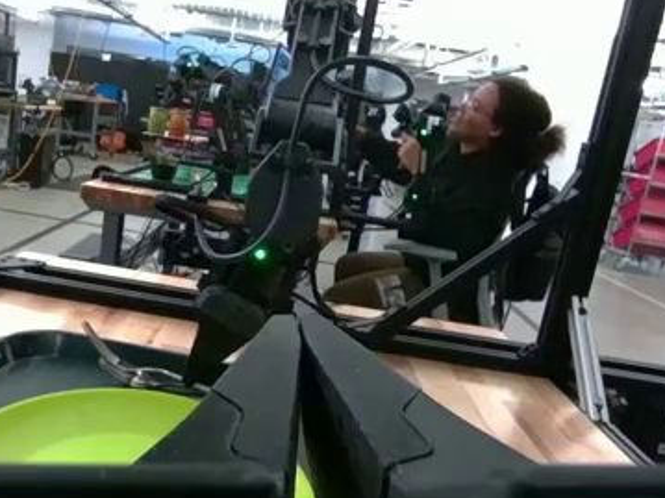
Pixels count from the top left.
Find which of the point at (210, 458) and the point at (575, 69) lies farther from the camera. -> point at (575, 69)
Find which of the point at (341, 47) and the point at (451, 421) lies farther from the camera. -> point at (341, 47)
Find which of the point at (267, 398) and the point at (188, 184) lies farther from the camera. -> point at (188, 184)
Estimate the real-world distance between the point at (267, 398) and the point at (451, 421). Answer in cm. -> 2.1
Where along the depth axis is the point at (514, 178), counting from the camera, in cm? -> 192.4
Can you estimate how far the point at (514, 178) is from the point at (210, 458), in cm? -> 196.3
